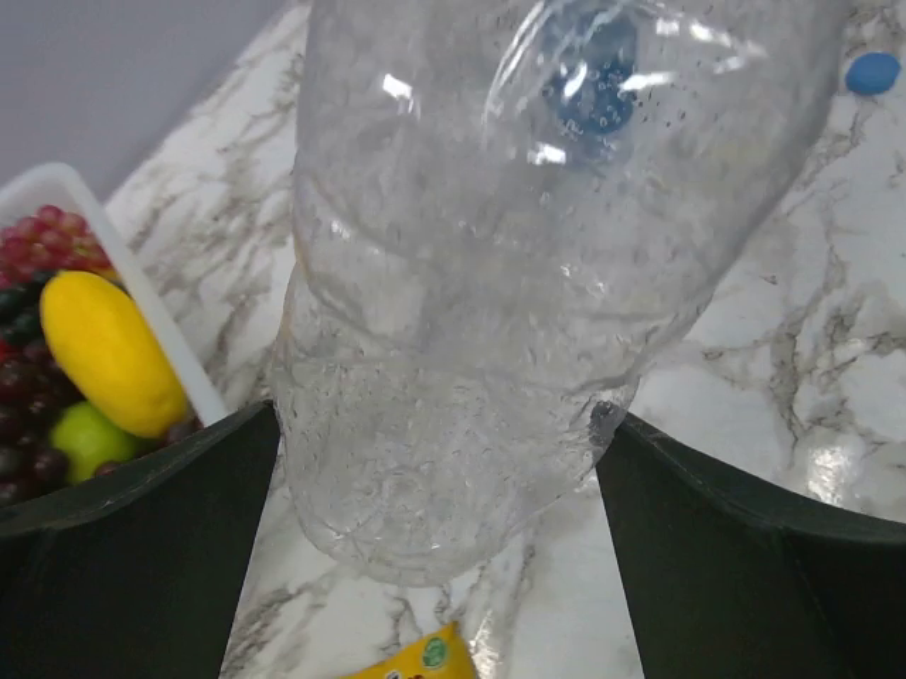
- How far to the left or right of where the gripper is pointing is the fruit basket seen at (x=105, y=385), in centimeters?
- left by 20.3 centimeters
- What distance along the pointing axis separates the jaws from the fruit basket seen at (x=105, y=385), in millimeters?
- approx. 111 millimeters
